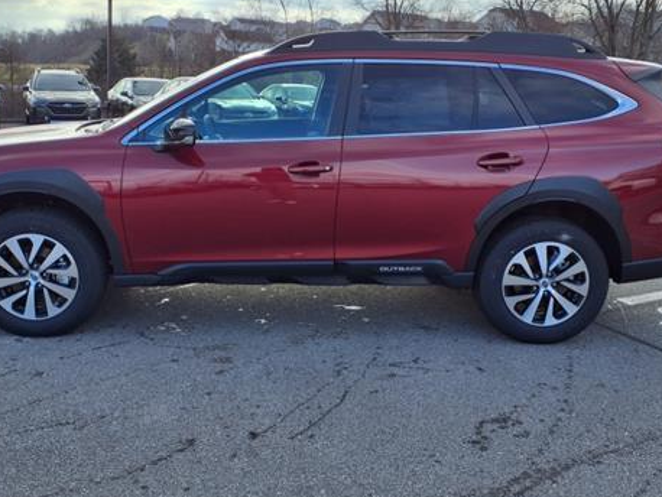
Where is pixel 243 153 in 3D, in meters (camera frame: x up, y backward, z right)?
(0.55, -4.06, -0.51)

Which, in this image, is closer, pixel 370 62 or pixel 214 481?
pixel 214 481

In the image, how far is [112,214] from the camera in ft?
13.3

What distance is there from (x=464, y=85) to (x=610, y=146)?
3.00 feet

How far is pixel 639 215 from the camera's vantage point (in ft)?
14.1

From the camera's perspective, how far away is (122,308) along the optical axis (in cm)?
480

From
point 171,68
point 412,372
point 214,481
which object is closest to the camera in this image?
point 214,481

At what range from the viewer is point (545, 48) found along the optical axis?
4414mm

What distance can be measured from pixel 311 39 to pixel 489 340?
7.07ft

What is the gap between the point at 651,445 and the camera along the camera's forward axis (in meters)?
3.27

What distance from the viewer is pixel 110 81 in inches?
911

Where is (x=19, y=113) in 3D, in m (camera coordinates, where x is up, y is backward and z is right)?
(4.20, -21.25, -9.68)

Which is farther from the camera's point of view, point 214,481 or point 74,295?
point 74,295

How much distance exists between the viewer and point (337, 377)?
12.6ft

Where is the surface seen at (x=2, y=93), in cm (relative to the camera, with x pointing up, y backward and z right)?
(487, -2138, -1031)

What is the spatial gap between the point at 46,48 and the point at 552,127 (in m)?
47.9

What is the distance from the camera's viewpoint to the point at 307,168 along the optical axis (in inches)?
160

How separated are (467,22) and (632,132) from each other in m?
31.8

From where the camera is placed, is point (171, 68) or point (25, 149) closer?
point (25, 149)

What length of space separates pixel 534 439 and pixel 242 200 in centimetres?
198

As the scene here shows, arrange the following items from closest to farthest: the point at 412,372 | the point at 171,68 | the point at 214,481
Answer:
the point at 214,481, the point at 412,372, the point at 171,68

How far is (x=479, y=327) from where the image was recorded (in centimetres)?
469

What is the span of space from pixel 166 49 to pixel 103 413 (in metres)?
31.3
